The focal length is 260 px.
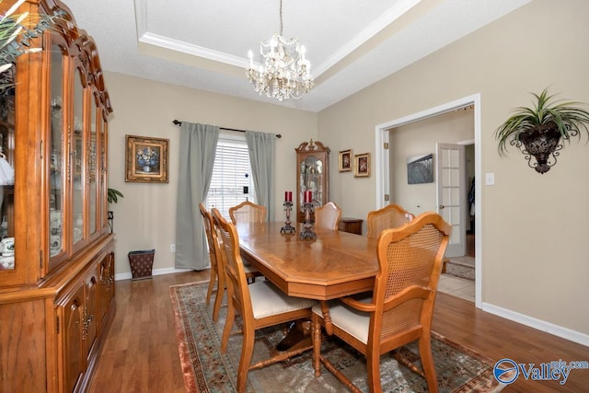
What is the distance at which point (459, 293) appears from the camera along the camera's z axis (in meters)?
2.90

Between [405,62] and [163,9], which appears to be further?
[405,62]

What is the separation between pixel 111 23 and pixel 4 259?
8.04 feet

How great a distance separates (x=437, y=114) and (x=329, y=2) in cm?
168

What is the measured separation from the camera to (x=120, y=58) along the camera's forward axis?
311 cm

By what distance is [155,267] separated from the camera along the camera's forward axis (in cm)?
368

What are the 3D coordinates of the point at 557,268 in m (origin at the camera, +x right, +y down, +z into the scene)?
(2.05, 0.56, 2.05)

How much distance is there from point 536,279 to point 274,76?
281 cm

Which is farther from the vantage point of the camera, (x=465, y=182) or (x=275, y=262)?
(x=465, y=182)

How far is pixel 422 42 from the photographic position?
2.79 m

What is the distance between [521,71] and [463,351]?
91.4 inches

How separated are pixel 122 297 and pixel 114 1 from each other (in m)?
2.81

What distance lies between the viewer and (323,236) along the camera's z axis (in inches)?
87.7

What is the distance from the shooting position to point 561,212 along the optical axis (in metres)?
2.03

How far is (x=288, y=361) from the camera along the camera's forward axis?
1.67 m

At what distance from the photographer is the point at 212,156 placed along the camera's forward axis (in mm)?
3980

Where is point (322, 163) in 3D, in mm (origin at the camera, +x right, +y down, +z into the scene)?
(487, -575, 4559)

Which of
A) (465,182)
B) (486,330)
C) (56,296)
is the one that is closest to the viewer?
(56,296)

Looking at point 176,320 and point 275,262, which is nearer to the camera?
point 275,262

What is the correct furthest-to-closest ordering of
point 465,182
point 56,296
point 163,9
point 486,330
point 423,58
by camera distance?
point 465,182 > point 423,58 > point 163,9 > point 486,330 > point 56,296

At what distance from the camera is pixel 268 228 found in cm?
265

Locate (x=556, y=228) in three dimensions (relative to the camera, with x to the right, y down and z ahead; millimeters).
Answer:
(2054, 253, 2061)

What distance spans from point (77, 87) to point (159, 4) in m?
1.54
